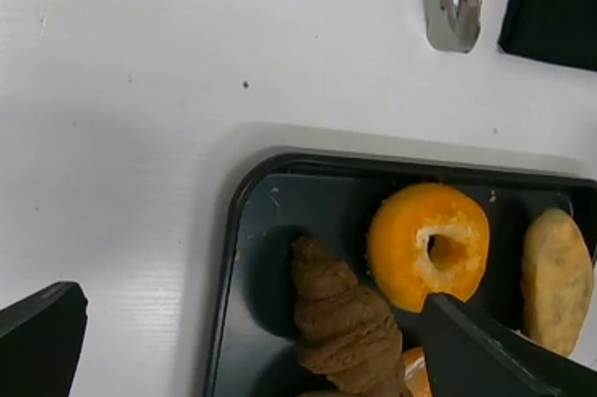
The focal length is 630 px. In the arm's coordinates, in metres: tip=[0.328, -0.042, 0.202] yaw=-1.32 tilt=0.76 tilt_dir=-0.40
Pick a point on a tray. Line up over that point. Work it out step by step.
Tray: pixel (326, 196)
Spot straight below the gripper: (71, 163)
Error right in the image ≈ 0.151 m
Error up in the image ≈ -0.036 m
Image right, in the arm's axes = (cos(yaw), sin(yaw)) = (cos(-1.32), sin(-1.32)) = (0.248, -0.969)
Image up, in the arm's axes = (-sin(yaw), cos(yaw)) = (0.969, 0.248)
Move = error right * image right + error up * image up = 0.151 * (0.248, -0.969) + (-0.036) * (0.969, 0.248) = (0.003, -0.155) m
New position = tip + move = (0.328, -0.042) + (0.003, -0.155) = (0.331, -0.197) m
Length of the move = sqrt(0.003^2 + (-0.155)^2) = 0.155 m
Lined up to begin with (within 0.02 m)? 0.155 >= 0.02, so no
